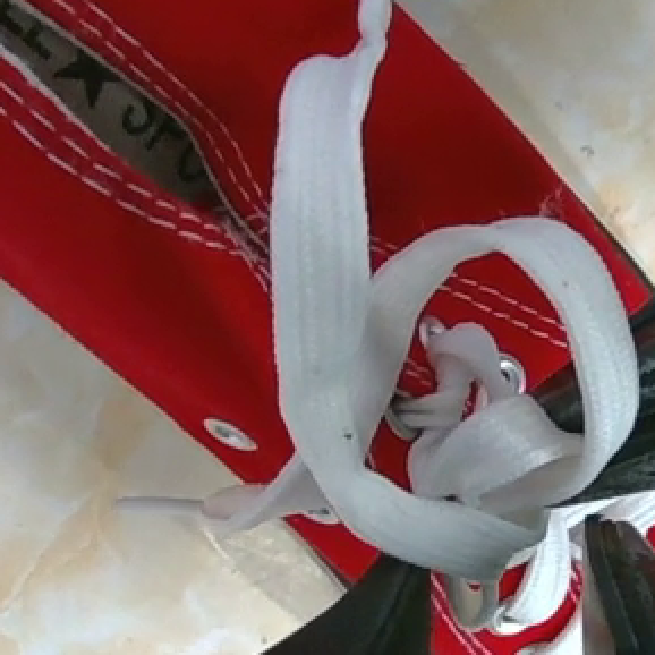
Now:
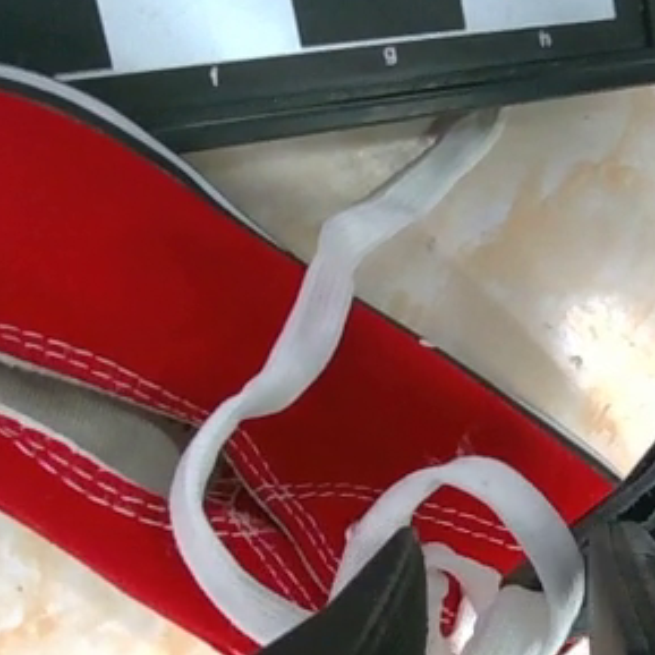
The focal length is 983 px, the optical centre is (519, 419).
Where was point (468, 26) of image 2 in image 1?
out of view
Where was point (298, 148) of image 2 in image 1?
out of view
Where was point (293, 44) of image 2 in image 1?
out of view
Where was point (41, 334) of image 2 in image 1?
out of view
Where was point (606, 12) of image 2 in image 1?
out of view
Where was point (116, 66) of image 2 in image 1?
out of view
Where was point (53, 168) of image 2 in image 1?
out of view
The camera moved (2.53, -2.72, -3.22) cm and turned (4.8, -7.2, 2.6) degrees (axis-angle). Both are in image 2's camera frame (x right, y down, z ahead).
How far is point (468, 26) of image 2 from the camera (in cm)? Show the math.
Same point in image 1: out of view, so can't triangulate
Depth by eye ≈ 20.6 cm
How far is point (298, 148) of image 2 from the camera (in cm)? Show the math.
Same point in image 1: out of view, so can't triangulate
Depth by eye ≈ 21.3 cm
